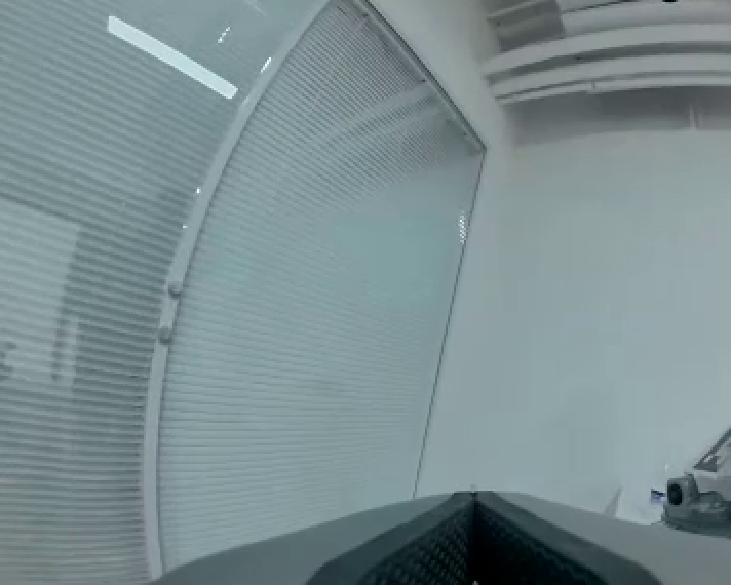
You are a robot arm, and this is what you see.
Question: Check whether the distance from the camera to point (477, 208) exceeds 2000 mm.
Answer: No

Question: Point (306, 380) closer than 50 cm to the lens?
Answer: No

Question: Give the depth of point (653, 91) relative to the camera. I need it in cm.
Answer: 129.5 cm

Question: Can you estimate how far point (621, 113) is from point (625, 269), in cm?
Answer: 114.7 cm

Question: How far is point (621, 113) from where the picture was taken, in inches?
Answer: 55.7 in

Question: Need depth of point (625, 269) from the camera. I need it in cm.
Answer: 113.4 cm

